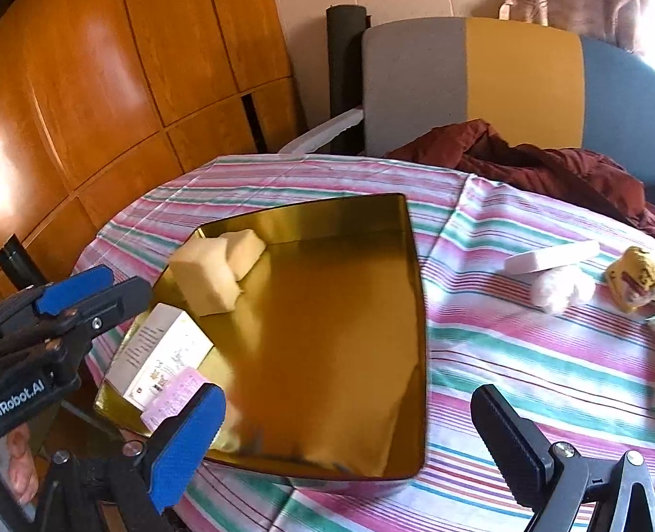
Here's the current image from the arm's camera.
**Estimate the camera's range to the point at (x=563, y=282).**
19.5 centimetres

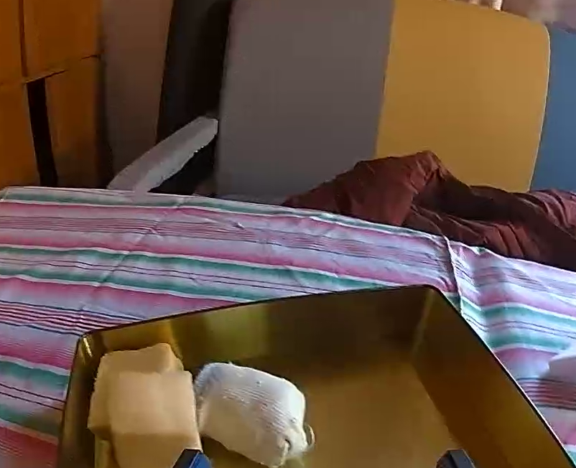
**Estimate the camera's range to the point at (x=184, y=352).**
31.2 centimetres

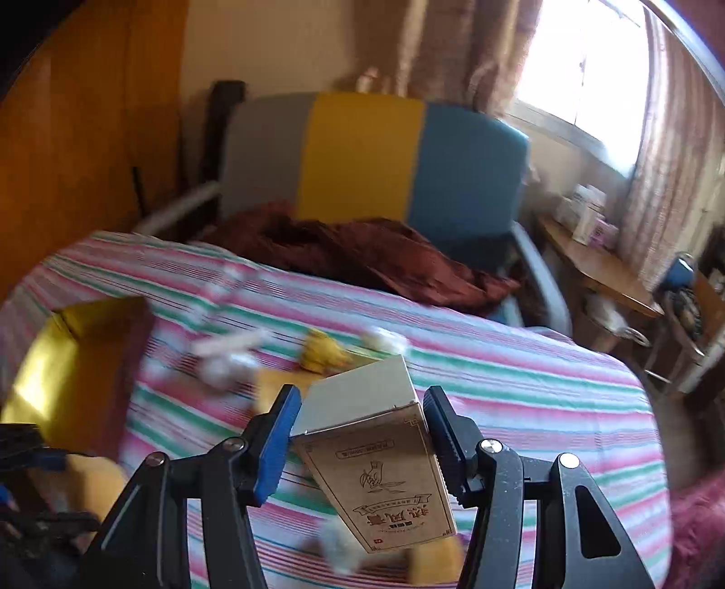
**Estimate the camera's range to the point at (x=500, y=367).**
38.2 centimetres

